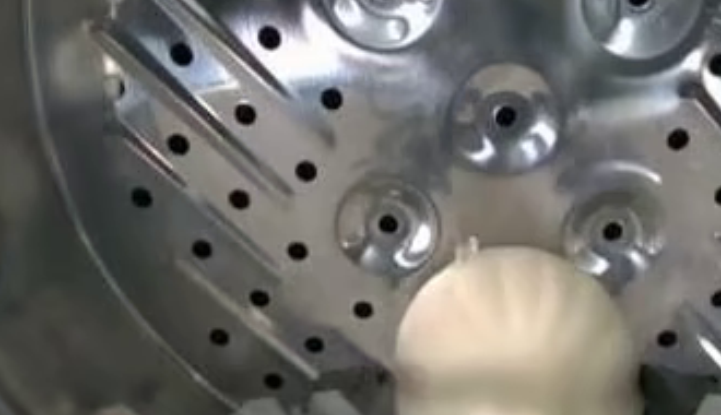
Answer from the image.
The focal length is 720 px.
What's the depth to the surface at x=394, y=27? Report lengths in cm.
20.9
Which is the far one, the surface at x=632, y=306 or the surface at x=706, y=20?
surface at x=632, y=306
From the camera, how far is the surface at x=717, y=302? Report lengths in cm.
22.3
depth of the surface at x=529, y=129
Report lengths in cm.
21.2
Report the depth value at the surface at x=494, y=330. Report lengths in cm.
22.6
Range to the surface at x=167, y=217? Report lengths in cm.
24.4
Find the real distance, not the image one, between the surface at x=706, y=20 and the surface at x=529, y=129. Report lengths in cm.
6.0
